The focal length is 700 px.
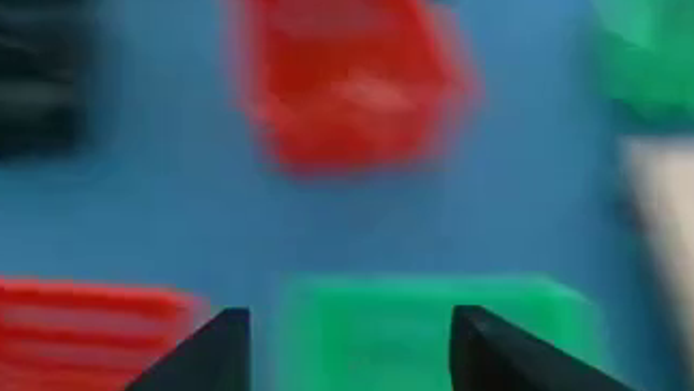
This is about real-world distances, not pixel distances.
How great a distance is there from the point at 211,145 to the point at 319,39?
0.377 feet

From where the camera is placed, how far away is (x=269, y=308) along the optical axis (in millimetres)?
339

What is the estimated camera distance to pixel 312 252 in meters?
0.361

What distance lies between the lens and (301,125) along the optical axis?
357 mm

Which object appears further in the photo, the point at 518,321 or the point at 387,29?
the point at 387,29

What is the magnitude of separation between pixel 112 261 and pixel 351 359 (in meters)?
0.141

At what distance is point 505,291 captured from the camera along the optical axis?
28.3 centimetres

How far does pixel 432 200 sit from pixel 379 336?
11.0 cm

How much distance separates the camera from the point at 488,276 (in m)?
0.353

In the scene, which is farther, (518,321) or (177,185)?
(177,185)

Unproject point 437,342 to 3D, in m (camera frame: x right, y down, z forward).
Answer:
(0.037, 0.062, 0.298)

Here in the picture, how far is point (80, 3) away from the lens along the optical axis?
1.550 feet

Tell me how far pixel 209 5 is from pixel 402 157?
0.209 metres

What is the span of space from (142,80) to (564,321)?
0.306 metres

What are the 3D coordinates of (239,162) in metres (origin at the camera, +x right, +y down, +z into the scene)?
(-0.064, -0.019, 0.404)

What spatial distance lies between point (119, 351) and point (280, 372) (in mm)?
73

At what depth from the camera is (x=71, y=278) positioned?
34.9 cm

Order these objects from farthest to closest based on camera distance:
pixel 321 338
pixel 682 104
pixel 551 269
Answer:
pixel 682 104
pixel 551 269
pixel 321 338

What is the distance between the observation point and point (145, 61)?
1.527 ft

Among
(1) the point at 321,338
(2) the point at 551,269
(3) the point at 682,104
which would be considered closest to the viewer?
(1) the point at 321,338

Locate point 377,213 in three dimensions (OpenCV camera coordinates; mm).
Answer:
(15, 10, 379)

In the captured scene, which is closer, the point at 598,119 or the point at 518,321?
the point at 518,321

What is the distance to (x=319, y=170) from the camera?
0.391 m
